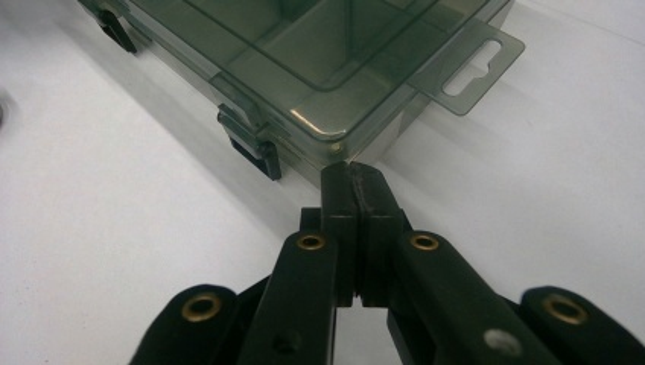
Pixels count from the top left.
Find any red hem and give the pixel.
not in view
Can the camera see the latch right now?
yes
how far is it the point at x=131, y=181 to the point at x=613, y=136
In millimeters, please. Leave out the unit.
212
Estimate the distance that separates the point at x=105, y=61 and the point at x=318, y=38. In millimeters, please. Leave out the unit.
133
